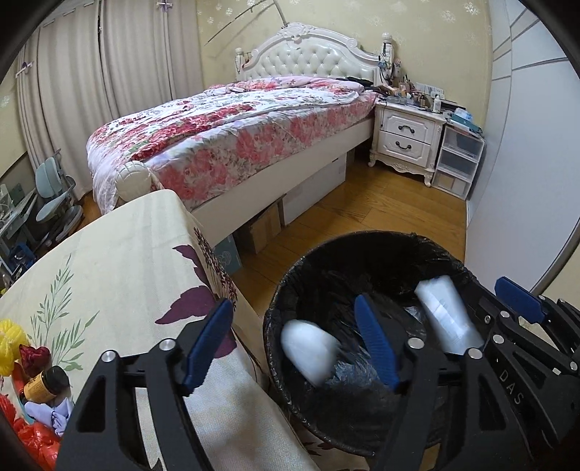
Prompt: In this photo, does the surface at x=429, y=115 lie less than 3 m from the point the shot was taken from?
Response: Yes

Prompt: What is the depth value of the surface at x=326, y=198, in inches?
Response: Approximately 53.8 in

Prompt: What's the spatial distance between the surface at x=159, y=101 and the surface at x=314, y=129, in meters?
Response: Approximately 2.449 m

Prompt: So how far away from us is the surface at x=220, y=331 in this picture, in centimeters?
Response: Approximately 9.7 cm

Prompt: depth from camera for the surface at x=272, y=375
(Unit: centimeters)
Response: Approximately 16.8 cm

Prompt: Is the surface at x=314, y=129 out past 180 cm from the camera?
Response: No

